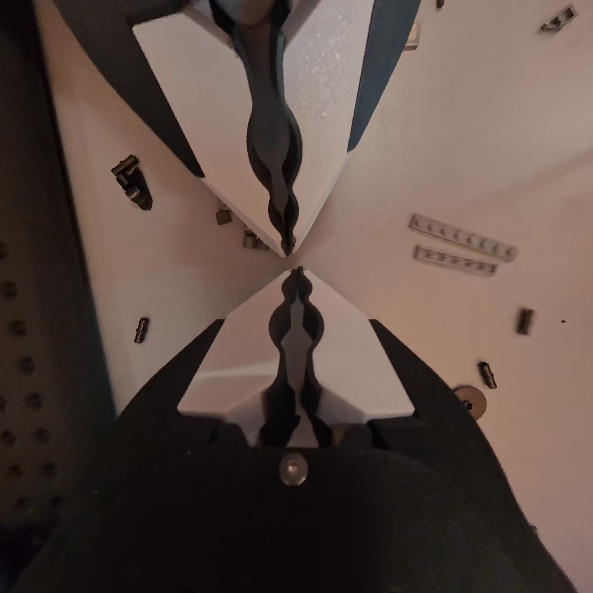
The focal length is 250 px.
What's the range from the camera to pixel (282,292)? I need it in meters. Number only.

0.11

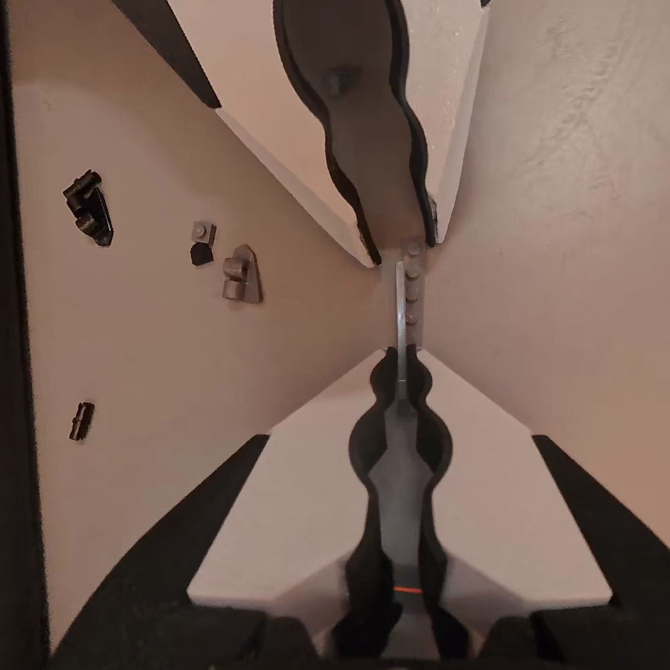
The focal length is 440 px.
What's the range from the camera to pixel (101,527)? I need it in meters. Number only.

0.20

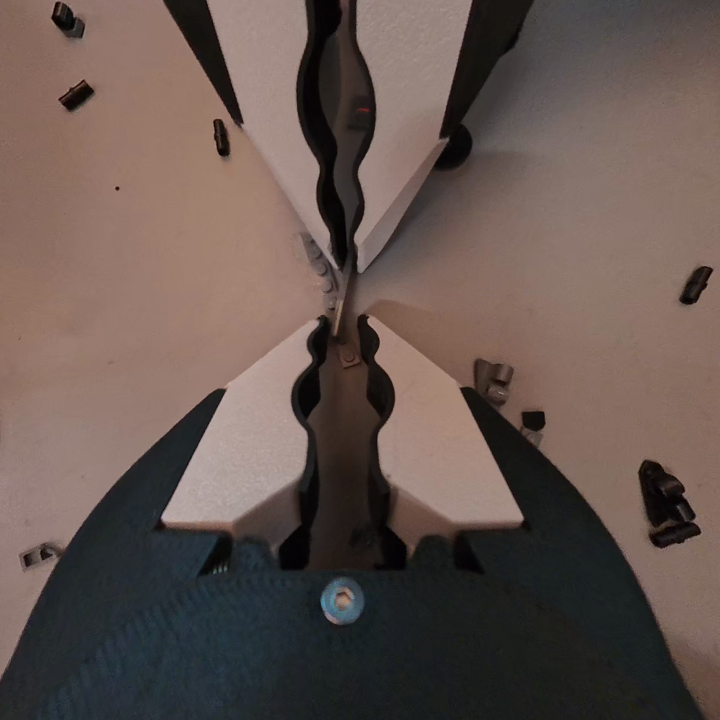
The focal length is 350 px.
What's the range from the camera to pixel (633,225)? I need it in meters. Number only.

0.16

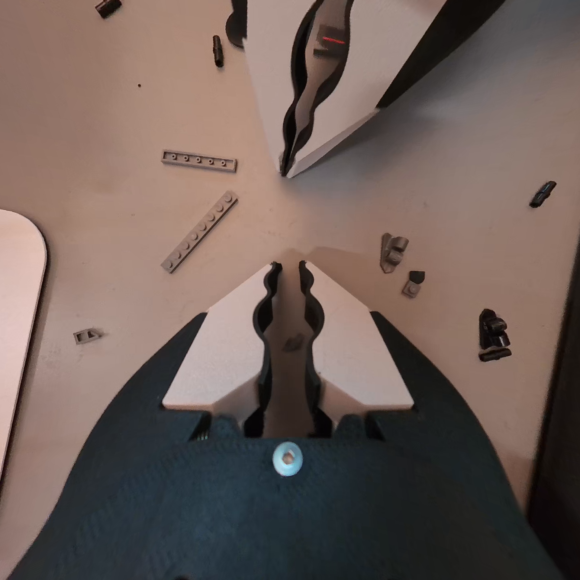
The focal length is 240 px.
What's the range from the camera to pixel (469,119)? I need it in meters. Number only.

0.15

